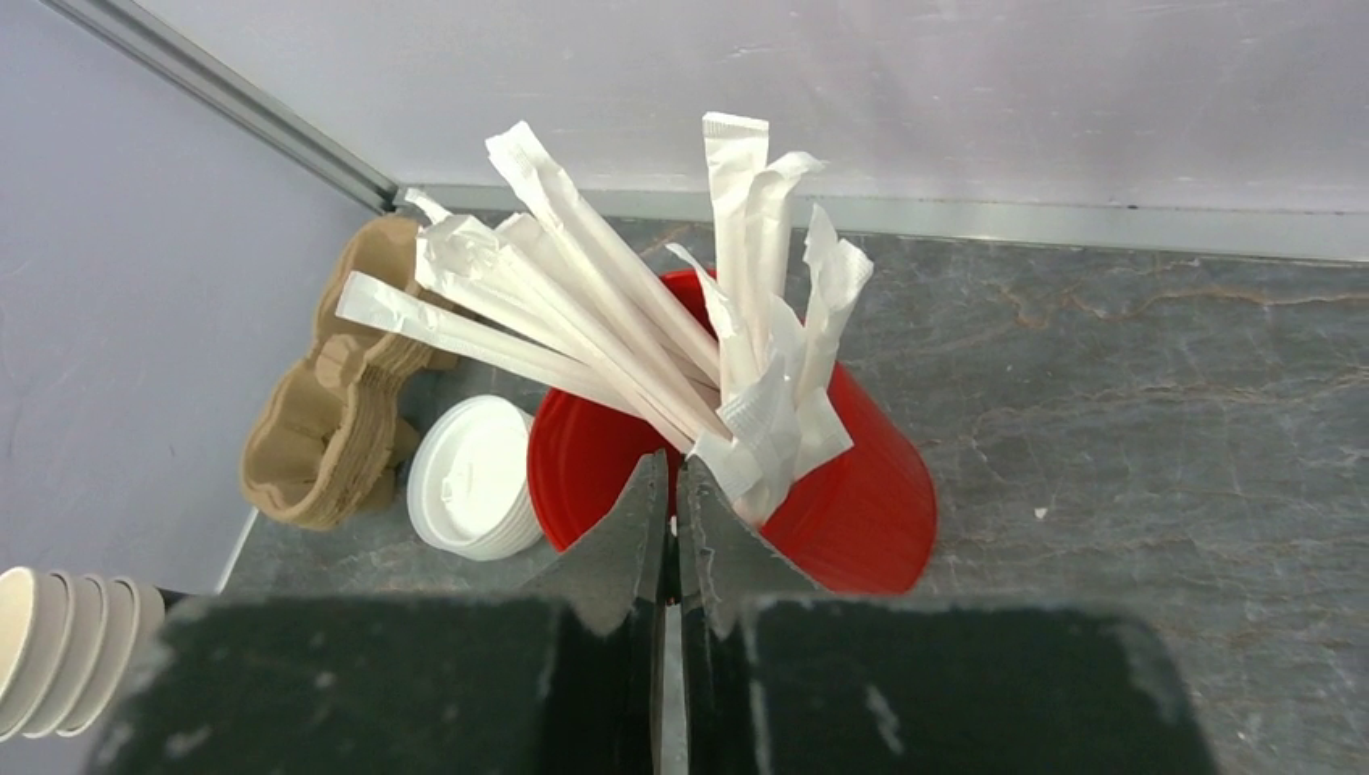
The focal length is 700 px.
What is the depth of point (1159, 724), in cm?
3.0
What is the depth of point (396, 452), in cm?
48.0
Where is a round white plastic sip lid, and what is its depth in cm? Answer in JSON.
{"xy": [472, 517], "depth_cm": 39.4}
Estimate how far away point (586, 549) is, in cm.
9.3
